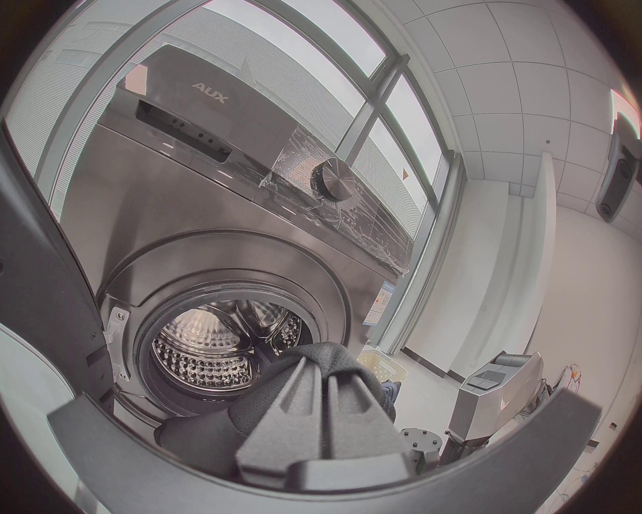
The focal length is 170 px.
From where this photo was taken, how far away is the point at (401, 302)? No need to be exact. Spell it out.
Answer: Six feet.
which one is more distant the point at (167, 296) or the point at (429, 280)
Answer: The point at (429, 280).
Which is closest to the camera between the point at (197, 261) and the point at (360, 325)?
Answer: The point at (197, 261).
How far is the point at (197, 261) located from the point at (401, 302)? No need to be exact. Spell it out.
Answer: Seven feet.
Quick sanity check: the point at (412, 183) more than 2 feet out from the camera?
Answer: Yes.
